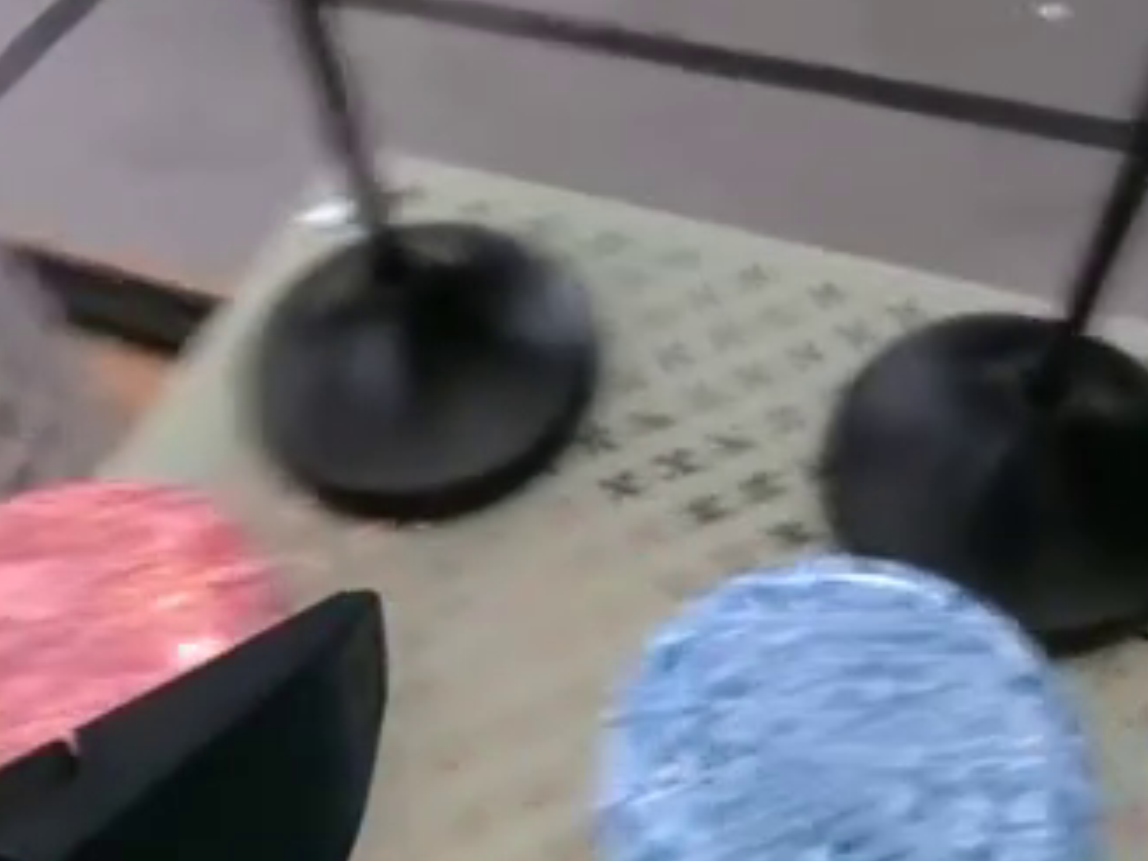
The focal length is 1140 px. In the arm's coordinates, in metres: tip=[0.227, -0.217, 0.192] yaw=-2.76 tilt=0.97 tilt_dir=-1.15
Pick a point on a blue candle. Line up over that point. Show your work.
Blue candle: pixel (855, 796)
Spot straight below the gripper: (780, 782)
Gap right in the image: about 0.009 m
Gap up in the image: about -0.002 m
Image right, in the arm's axes = (cos(yaw), sin(yaw)) = (cos(-2.76), sin(-2.76)) = (-0.928, -0.372)
Image up, in the arm's axes = (-sin(yaw), cos(yaw)) = (0.372, -0.928)
Move = gap right * image right + gap up * image up = 0.009 * (-0.928, -0.372) + (-0.002) * (0.372, -0.928) = (-0.009, -0.001) m
New position = tip + move = (0.227, -0.217) + (-0.009, -0.001) = (0.218, -0.218) m
Length of the move = sqrt((-0.009)^2 + (-0.001)^2) = 0.009 m
Lined up before the move (within 0.02 m)? 0.009 < 0.02, so yes
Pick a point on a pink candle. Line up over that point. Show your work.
Pink candle: pixel (19, 656)
Spot straight below the gripper: (780, 782)
Gap right in the image: about -0.101 m
Gap up in the image: about 0.017 m
Image right, in the arm's axes = (cos(yaw), sin(yaw)) = (cos(-2.76), sin(-2.76)) = (-0.928, -0.372)
Image up, in the arm's axes = (-sin(yaw), cos(yaw)) = (0.372, -0.928)
Move = gap right * image right + gap up * image up = -0.101 * (-0.928, -0.372) + 0.017 * (0.372, -0.928) = (0.100, 0.022) m
New position = tip + move = (0.227, -0.217) + (0.100, 0.022) = (0.327, -0.195) m
Length of the move = sqrt(0.100^2 + 0.022^2) = 0.102 m
Lined up before the move (within 0.02 m)? 0.102 >= 0.02, so no
